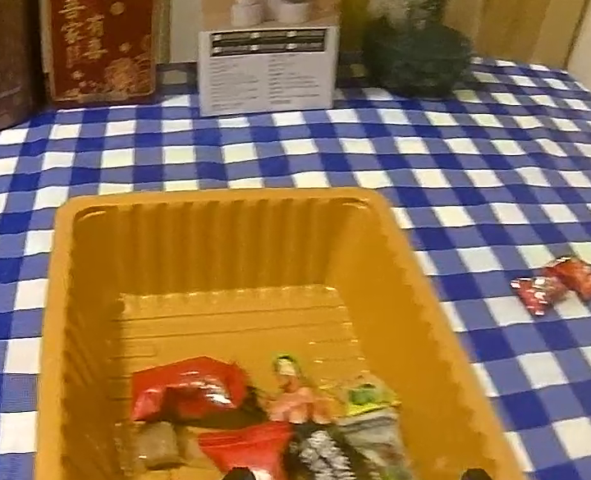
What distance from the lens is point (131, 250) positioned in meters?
0.39

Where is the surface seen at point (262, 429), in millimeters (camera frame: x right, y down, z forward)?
(-18, 94, 297)

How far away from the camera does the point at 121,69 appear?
0.59 metres

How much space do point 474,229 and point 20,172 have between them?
1.308 feet

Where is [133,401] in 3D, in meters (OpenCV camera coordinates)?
(-0.089, 0.085, 0.314)

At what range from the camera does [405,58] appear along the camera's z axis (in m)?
0.64

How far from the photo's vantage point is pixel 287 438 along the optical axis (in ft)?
0.97

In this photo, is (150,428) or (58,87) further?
(58,87)

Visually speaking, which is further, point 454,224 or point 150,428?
point 454,224

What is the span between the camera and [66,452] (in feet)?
0.80

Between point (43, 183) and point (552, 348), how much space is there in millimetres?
429

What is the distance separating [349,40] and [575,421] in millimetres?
547

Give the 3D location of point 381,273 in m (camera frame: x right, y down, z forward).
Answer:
(0.054, 0.021, 0.384)

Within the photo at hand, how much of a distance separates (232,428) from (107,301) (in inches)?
5.02

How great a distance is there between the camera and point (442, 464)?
0.29 m

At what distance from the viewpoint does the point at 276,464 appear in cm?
28.2

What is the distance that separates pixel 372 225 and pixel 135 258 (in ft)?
0.52

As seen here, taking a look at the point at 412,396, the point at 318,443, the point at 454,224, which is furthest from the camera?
the point at 454,224

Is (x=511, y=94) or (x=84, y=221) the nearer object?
(x=84, y=221)

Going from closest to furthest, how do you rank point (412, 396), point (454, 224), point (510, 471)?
point (510, 471)
point (412, 396)
point (454, 224)

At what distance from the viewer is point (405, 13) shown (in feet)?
2.00

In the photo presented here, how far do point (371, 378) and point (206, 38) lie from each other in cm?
36.9

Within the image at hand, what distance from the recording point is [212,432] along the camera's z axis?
0.982ft
